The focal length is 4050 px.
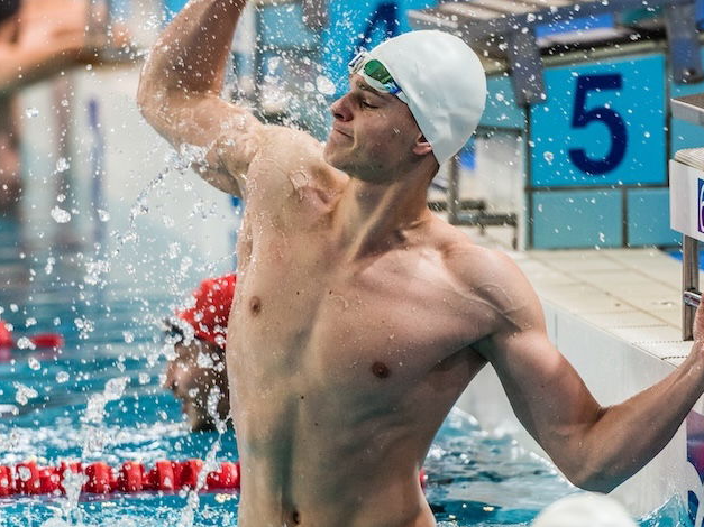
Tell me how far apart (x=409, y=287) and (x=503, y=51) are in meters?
4.28

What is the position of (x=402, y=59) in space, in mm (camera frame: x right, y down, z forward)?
(90, -362, 7192)

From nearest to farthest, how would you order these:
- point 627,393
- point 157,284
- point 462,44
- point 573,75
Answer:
point 462,44, point 627,393, point 573,75, point 157,284

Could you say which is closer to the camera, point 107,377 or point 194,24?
point 194,24

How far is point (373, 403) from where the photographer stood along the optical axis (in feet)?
24.5

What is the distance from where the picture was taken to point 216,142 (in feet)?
26.3

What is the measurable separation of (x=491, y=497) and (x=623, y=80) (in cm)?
227

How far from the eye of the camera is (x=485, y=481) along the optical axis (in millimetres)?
9987

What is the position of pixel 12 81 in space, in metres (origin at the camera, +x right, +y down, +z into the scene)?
(-1.42, -0.77, 17.01)

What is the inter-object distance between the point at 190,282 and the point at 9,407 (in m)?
3.41

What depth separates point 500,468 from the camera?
10276 millimetres

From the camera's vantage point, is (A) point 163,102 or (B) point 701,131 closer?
(A) point 163,102

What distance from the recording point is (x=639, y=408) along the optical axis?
719cm

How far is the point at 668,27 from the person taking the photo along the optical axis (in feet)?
37.6

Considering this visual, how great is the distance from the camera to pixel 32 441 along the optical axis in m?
10.6

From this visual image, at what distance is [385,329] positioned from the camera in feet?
24.2

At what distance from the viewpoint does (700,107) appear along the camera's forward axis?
329 inches

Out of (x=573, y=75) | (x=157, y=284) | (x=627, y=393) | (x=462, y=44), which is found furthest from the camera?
(x=157, y=284)

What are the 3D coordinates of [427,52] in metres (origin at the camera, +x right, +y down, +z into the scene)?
(0.13, -0.38, 7.23)

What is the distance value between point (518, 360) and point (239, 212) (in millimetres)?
7475

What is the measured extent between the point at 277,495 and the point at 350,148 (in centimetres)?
84

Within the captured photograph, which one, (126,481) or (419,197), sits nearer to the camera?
(419,197)

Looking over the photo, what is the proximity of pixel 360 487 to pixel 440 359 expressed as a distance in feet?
1.15
